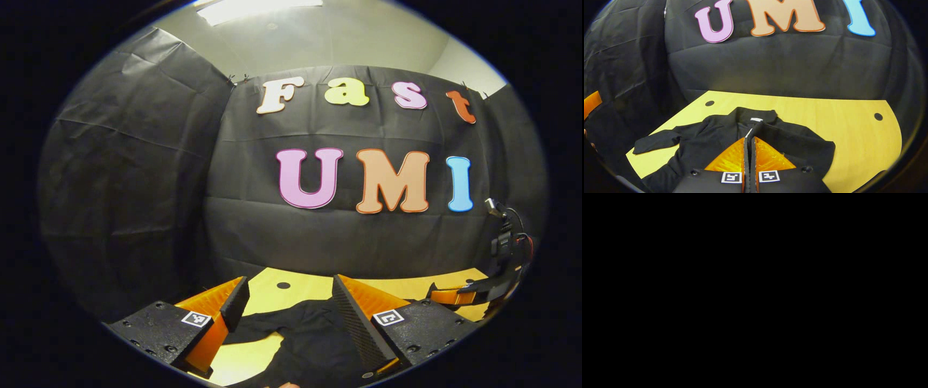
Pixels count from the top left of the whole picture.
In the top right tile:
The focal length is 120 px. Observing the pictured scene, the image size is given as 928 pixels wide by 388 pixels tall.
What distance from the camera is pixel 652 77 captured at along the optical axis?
0.710m

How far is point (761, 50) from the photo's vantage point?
1.842ft

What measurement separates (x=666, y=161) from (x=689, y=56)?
30.26 inches

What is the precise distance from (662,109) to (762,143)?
1.082 m

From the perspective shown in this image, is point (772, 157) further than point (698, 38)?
No

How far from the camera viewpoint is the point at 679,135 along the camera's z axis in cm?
38.0

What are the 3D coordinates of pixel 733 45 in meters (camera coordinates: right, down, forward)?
(-0.115, -0.313, 0.597)

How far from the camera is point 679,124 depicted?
483 mm

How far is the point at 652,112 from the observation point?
71.9 centimetres

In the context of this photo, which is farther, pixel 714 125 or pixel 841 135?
pixel 714 125

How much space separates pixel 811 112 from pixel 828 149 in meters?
0.215

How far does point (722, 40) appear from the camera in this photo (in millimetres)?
603

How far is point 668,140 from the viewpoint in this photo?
1.186 feet

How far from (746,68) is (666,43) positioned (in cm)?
81.1

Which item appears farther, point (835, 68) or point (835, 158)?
point (835, 68)

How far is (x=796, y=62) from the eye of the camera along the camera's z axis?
1.738 ft

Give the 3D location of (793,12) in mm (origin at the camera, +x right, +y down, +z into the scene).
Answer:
(173, -420, 395)
